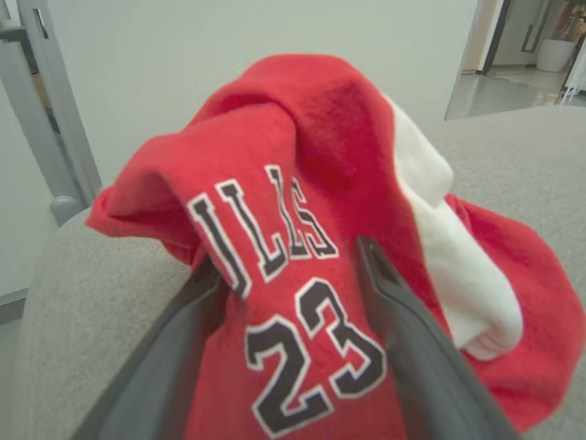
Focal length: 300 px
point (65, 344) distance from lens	0.16 meters.
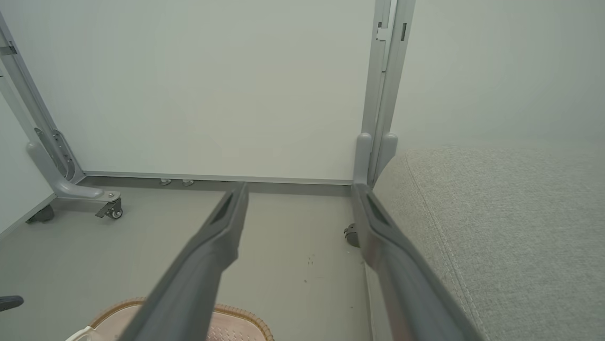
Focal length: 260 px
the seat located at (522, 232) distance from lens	0.26 meters.
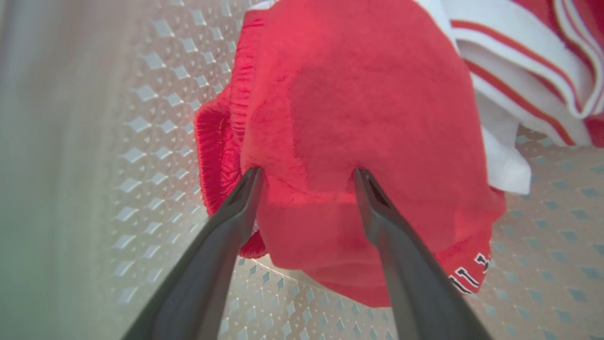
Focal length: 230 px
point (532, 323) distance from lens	0.13 meters.
